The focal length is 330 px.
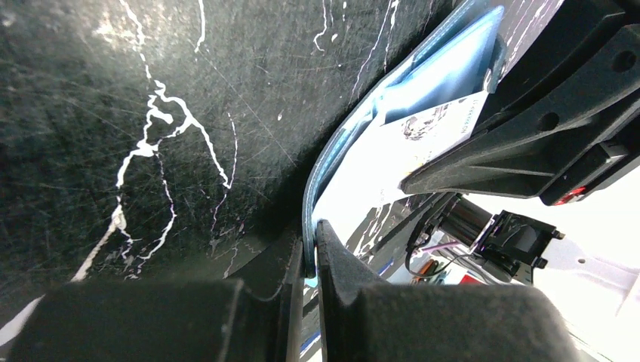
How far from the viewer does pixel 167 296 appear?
3.3 centimetres

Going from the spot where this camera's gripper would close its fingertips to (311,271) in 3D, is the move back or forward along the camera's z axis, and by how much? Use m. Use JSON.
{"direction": "back", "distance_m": 0.027}

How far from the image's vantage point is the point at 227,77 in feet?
0.256

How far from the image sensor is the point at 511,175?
0.188 metres

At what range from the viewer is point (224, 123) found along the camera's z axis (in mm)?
85

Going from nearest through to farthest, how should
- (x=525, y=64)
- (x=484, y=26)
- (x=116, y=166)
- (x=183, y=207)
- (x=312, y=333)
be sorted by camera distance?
(x=116, y=166), (x=183, y=207), (x=484, y=26), (x=525, y=64), (x=312, y=333)

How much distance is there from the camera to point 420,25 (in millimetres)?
136

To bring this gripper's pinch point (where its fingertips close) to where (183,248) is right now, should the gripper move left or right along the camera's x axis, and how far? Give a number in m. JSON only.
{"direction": "left", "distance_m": 0.038}

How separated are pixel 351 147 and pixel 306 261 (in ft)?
0.164

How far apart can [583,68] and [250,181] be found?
143 millimetres

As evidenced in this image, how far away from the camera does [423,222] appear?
0.441 m

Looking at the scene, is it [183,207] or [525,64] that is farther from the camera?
[525,64]

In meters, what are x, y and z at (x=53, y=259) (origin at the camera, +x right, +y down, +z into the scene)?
(-0.057, 0.016, 0.070)

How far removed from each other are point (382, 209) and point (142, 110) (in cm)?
20.5

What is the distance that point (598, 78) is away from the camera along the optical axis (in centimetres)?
13.0

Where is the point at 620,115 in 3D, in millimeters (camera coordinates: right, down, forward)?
(128, -29, 135)

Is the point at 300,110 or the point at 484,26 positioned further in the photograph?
the point at 484,26

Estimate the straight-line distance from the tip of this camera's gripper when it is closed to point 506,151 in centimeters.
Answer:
11.3

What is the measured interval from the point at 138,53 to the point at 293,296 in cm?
6.1

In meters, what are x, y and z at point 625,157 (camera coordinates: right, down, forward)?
(0.148, -0.013, 0.153)

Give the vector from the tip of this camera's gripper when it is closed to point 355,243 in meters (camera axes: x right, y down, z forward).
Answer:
(0.034, 0.027, 0.099)

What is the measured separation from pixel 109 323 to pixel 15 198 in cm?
4.5

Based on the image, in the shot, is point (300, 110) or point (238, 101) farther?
point (300, 110)

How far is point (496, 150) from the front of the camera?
0.164m

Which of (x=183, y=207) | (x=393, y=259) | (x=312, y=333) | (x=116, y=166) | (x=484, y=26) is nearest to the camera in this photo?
(x=116, y=166)

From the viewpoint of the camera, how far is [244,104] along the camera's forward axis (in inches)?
3.43

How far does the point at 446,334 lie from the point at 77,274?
0.272ft
